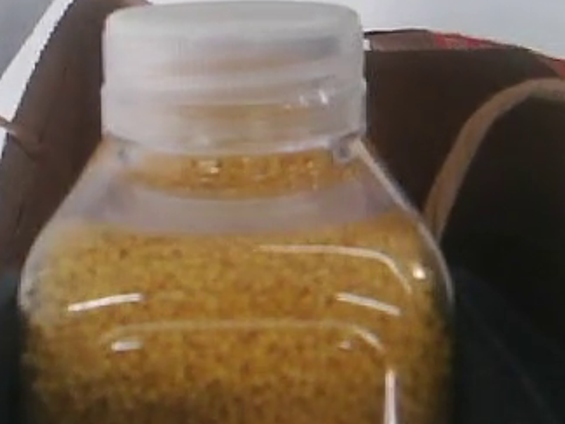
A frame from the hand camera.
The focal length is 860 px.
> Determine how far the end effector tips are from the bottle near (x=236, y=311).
Roughly 33 mm.
